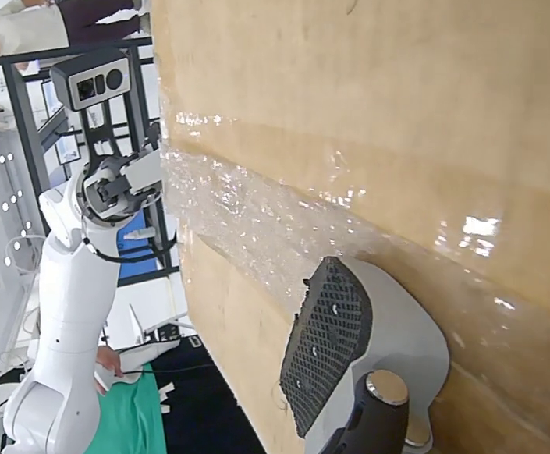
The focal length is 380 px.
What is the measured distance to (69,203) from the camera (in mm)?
373

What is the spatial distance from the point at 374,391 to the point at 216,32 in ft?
0.44

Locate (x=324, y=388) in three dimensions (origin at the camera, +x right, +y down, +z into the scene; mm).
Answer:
(11, 36, 85)

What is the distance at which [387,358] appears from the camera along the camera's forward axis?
0.08 meters

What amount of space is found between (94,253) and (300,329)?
1.147 ft

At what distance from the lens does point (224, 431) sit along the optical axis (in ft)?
2.47

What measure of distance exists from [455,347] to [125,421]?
0.79 metres

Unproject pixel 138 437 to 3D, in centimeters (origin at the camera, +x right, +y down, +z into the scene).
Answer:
(-27.5, 43.3, 69.1)

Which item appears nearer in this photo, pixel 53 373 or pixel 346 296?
pixel 346 296

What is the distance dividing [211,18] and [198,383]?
2.531 feet

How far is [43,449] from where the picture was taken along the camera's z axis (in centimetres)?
42.8

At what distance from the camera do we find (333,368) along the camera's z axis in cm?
8.6

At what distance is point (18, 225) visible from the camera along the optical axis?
5378 mm

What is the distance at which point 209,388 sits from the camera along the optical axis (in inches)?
30.63

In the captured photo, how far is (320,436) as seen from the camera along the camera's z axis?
0.265 ft

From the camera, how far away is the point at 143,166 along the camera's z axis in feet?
1.02

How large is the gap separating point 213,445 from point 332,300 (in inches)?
31.19

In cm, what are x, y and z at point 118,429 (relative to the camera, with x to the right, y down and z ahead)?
(-31.6, 41.7, 68.4)
